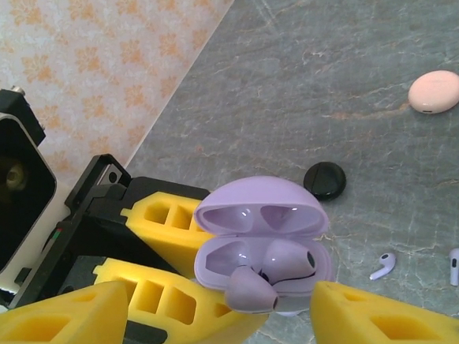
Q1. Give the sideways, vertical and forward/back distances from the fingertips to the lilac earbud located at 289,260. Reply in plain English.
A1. Looks like 0.9 inches to the right, 0.2 inches up and 0.3 inches forward.

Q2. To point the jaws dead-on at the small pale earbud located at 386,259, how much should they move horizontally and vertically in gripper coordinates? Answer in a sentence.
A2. The in-plane displacement from the gripper axis to the small pale earbud located at 386,259 amounts to 6.4 inches to the right and 5.0 inches down.

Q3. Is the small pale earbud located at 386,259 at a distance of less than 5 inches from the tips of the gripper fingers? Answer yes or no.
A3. no

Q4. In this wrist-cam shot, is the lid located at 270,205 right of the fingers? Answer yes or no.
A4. yes

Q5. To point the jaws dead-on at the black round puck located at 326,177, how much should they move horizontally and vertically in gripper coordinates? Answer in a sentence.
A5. Aligning the claw with the black round puck located at 326,177 in the gripper's own frame takes 5.0 inches to the right and 3.3 inches down.

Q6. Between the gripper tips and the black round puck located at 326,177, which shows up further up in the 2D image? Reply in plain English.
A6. In the 2D image, the black round puck located at 326,177 appears further up.

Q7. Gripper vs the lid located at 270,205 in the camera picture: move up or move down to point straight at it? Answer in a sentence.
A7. The gripper should go up.

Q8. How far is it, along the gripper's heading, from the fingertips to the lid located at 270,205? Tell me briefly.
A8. 0.7 inches.

